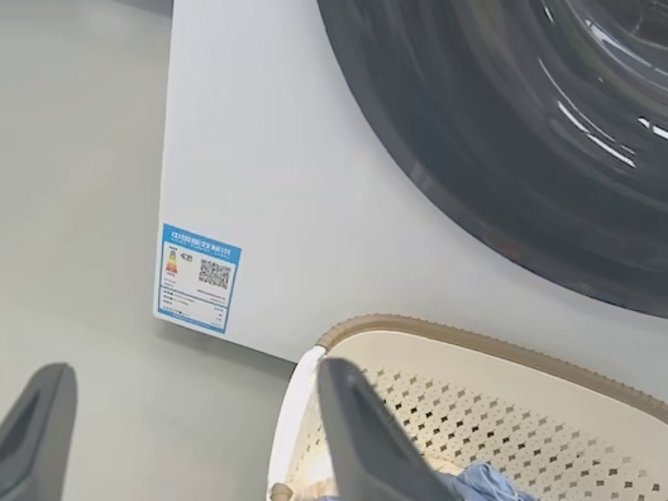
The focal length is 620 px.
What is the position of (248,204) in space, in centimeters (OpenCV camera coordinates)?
(-5.4, -3.0, 39.8)

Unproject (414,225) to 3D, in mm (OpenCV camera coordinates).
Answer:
(45, -14, 384)

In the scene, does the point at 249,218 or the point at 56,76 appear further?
the point at 56,76

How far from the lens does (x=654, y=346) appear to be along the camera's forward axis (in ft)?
1.333

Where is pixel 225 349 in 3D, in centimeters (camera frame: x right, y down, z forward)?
(-8.9, 8.3, 51.1)

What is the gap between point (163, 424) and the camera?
1.489 feet

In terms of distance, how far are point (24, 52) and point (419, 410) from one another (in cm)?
65.7

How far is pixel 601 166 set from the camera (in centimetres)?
31.3

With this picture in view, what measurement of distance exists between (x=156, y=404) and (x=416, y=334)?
20.4 cm

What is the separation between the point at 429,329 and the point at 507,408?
0.076 meters

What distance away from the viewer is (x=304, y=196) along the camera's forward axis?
0.387 meters

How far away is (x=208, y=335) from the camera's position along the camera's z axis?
51.8 cm

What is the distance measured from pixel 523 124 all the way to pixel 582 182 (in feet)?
0.135

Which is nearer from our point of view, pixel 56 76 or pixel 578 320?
pixel 578 320

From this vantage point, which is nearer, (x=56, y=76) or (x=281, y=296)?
(x=281, y=296)

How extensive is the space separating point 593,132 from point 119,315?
373 millimetres

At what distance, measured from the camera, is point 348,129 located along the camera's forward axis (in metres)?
0.349

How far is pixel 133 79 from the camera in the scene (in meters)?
0.760

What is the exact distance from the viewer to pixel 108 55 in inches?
30.90

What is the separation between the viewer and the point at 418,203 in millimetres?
370

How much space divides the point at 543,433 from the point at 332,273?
16.8 cm
